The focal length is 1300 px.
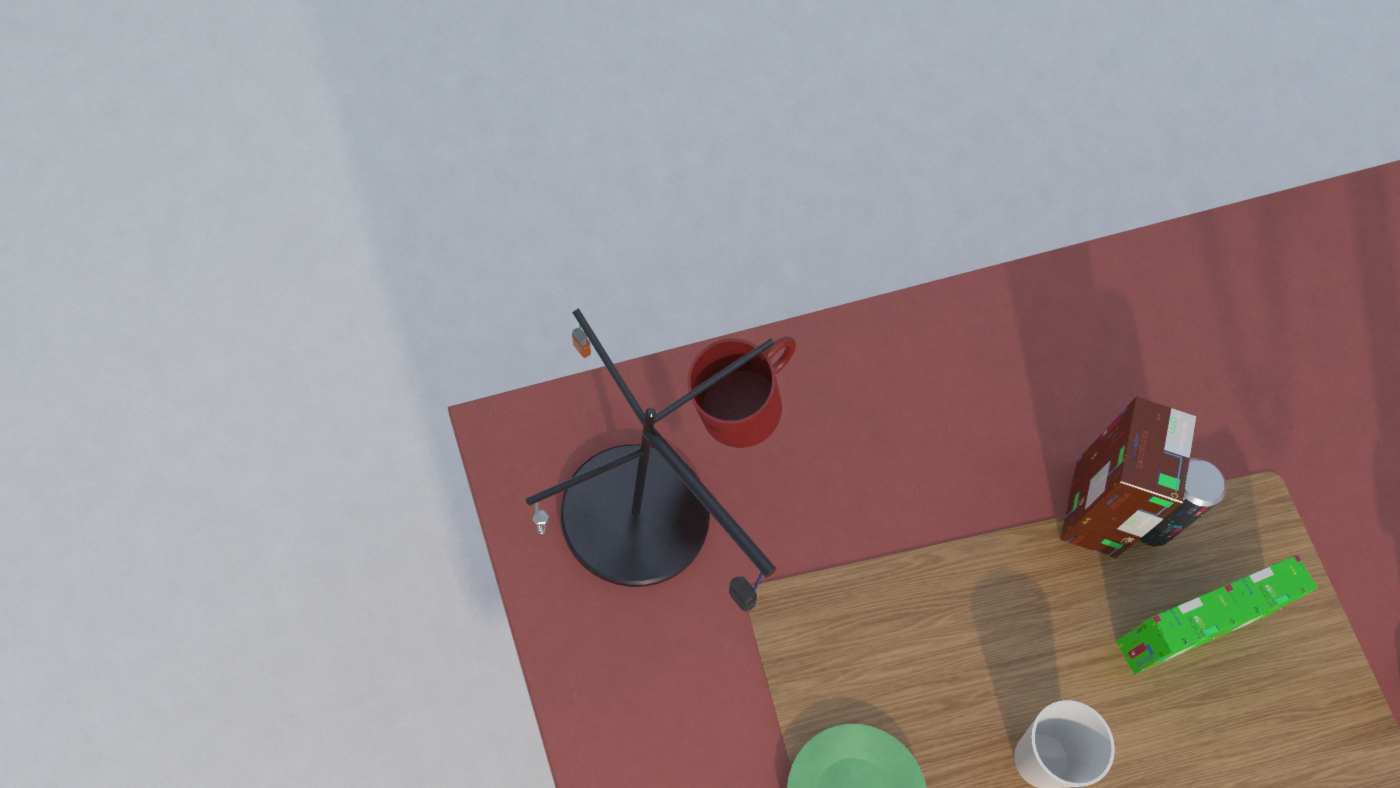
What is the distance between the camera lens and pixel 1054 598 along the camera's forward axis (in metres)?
1.40

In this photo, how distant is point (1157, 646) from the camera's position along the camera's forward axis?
1.31 meters

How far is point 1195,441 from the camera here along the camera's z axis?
1.50m

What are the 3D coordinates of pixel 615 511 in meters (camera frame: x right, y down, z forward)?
(-0.090, 0.125, 1.383)

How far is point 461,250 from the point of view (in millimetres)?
2555

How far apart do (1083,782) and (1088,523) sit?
274 millimetres

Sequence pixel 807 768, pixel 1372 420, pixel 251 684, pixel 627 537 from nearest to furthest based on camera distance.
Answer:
pixel 807 768
pixel 627 537
pixel 1372 420
pixel 251 684

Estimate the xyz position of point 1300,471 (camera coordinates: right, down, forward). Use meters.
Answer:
(0.691, 0.089, 1.500)

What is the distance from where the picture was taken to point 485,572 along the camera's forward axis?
2280mm

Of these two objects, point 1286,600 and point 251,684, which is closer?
point 1286,600

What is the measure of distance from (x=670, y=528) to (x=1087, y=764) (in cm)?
47.8

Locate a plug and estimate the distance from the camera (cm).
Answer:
[581,342], 119.1 cm

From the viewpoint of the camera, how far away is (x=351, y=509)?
90.78 inches

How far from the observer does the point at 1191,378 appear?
1539 millimetres

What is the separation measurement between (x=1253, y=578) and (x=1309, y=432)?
283 millimetres

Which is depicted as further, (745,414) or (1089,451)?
(1089,451)

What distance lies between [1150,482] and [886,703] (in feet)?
1.13

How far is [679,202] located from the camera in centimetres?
265.3
